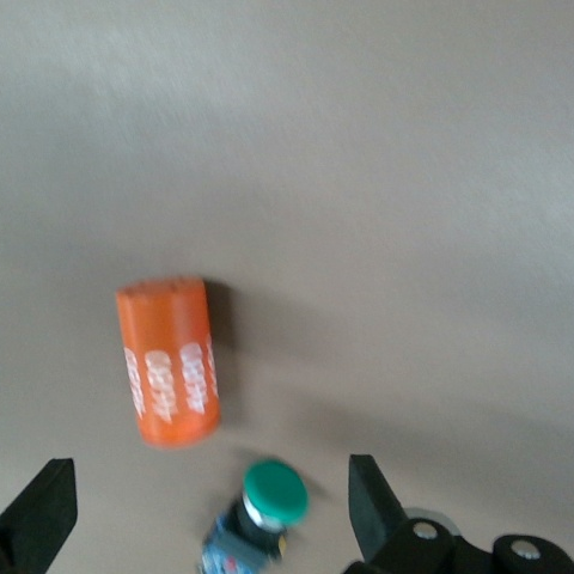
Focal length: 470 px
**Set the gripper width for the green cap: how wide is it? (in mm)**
39 mm.

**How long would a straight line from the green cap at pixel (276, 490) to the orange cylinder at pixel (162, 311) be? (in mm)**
120 mm.

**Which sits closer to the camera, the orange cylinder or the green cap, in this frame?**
The orange cylinder.

